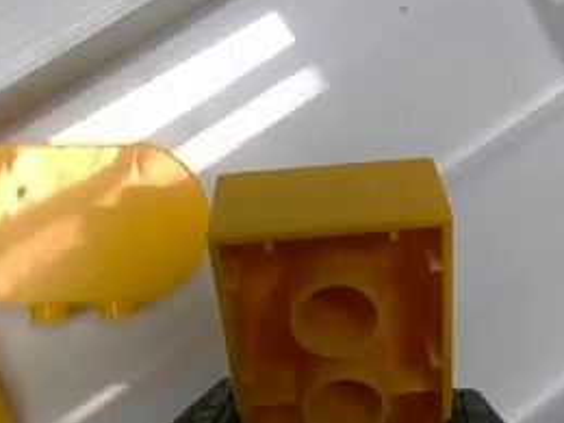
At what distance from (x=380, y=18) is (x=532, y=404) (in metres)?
0.127

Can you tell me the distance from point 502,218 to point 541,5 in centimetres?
6.6

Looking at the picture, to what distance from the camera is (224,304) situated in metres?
0.120

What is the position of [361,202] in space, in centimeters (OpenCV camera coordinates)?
(1.1, -0.1, 12.1)

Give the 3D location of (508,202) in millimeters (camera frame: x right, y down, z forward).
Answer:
(70, -3, 260)

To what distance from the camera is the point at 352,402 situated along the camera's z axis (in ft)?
0.422

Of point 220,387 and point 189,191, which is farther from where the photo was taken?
point 189,191

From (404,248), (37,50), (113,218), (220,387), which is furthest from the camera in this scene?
(37,50)

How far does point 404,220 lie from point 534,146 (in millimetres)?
161

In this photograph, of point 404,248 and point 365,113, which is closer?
point 404,248

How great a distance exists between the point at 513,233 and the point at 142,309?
0.373ft

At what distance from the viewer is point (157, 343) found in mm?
243

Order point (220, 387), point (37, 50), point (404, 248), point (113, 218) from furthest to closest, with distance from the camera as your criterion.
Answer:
point (37, 50) → point (113, 218) → point (220, 387) → point (404, 248)

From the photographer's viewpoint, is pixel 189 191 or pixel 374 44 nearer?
pixel 189 191

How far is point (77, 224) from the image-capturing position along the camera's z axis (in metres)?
0.211

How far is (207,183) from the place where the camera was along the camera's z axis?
0.247 metres

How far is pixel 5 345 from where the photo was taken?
0.237 meters

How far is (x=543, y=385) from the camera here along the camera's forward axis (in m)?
0.259

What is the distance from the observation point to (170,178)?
0.704ft

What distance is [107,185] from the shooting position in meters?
0.212

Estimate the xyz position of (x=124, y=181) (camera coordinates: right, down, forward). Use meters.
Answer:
(-0.037, -0.007, 0.213)

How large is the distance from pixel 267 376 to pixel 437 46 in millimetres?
158

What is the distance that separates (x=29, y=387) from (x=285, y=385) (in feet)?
0.433
